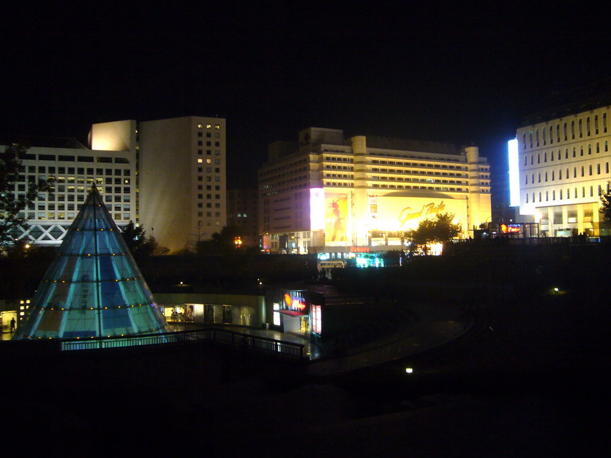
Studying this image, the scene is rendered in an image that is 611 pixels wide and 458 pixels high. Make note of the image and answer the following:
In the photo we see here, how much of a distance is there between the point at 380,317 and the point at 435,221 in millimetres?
49822

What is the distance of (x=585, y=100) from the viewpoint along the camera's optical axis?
65629 millimetres

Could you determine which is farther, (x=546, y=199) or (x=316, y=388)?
(x=546, y=199)

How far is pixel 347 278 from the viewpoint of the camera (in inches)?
1633

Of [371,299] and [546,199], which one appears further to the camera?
[546,199]

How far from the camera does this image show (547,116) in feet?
233

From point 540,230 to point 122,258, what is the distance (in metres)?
60.8

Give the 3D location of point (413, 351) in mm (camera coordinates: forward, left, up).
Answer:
(19210, -4007, -4549)

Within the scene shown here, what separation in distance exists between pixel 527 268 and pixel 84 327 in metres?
27.9

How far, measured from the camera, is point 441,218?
7508cm

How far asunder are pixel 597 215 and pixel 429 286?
38762mm

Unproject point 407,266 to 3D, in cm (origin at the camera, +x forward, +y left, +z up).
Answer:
(4325, -852, -315)

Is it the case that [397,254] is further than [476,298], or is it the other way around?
[397,254]

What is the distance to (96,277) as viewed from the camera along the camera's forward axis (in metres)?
21.7

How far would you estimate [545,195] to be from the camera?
231ft

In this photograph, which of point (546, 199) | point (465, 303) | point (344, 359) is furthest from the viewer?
point (546, 199)

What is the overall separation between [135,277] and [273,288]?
49.2ft

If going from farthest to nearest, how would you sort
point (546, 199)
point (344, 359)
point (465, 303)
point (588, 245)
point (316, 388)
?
point (546, 199)
point (588, 245)
point (465, 303)
point (344, 359)
point (316, 388)

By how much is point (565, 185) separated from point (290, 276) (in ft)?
128

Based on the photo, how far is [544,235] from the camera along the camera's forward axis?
190ft

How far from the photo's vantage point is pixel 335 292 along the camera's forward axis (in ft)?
124

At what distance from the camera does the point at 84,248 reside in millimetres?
22175

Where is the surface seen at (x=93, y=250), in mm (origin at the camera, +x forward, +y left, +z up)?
(22155, 8984, -894)
